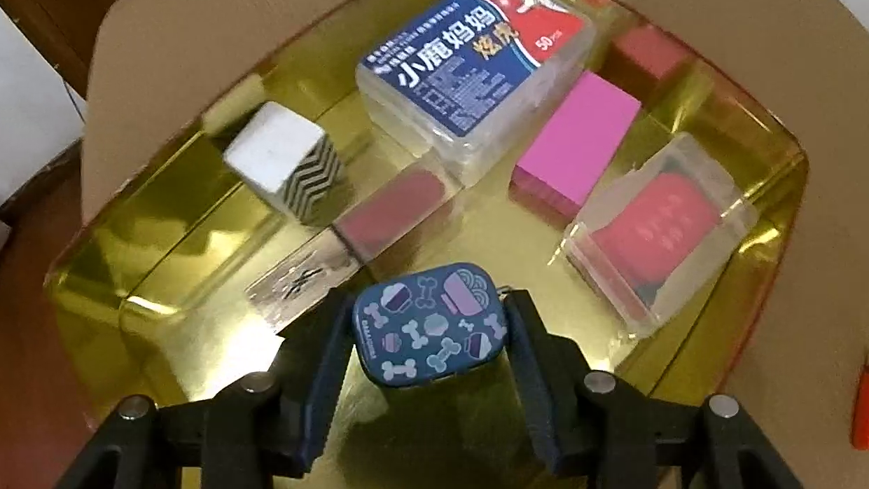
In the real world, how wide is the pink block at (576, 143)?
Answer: 0.03 m
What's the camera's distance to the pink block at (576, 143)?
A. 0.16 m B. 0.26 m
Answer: A
